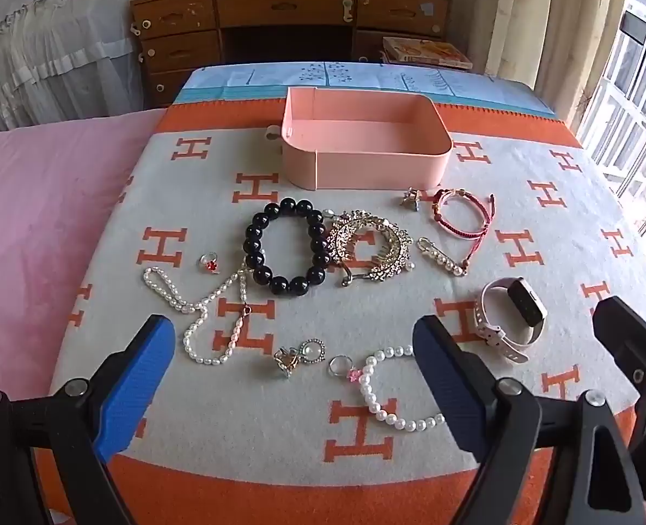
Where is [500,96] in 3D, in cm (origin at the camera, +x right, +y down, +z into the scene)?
(32.4, -28.0, 48.2)

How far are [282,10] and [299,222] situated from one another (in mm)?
1029

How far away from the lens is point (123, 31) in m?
0.93

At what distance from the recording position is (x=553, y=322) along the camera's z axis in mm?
253

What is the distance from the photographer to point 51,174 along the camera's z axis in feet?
1.75

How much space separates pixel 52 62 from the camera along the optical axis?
85.8cm

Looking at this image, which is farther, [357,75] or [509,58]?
[509,58]

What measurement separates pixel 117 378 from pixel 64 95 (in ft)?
5.25

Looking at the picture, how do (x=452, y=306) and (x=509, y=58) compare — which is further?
(x=509, y=58)

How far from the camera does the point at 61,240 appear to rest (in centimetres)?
44.5

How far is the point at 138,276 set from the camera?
272 millimetres

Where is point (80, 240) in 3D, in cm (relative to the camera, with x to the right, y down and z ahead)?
(-39.9, -2.4, 44.7)

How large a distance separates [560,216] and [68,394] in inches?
17.53

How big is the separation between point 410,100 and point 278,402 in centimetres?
36.8

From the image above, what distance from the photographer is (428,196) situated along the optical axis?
335 mm

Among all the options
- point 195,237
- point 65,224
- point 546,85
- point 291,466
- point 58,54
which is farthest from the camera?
point 58,54

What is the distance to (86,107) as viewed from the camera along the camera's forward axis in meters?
1.08

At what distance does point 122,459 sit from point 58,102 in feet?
5.18

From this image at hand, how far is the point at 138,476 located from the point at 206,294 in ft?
0.53

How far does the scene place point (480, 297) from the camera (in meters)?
0.25

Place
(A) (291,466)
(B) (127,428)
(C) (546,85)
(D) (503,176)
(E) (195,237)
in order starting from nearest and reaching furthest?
(B) (127,428)
(A) (291,466)
(E) (195,237)
(D) (503,176)
(C) (546,85)

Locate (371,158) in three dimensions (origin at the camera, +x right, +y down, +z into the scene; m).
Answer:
(0.047, -0.097, 0.303)

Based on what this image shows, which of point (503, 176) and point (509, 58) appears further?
point (509, 58)
